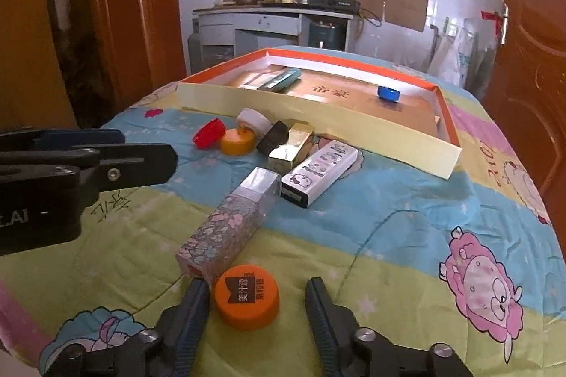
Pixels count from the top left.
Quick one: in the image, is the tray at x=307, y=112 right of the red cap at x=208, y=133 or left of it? Right.
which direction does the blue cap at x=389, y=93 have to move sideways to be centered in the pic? Left.
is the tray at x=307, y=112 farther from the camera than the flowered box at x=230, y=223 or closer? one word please Farther.
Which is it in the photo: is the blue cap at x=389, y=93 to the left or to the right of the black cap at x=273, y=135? Right.
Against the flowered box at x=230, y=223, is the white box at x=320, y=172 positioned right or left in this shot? Right.
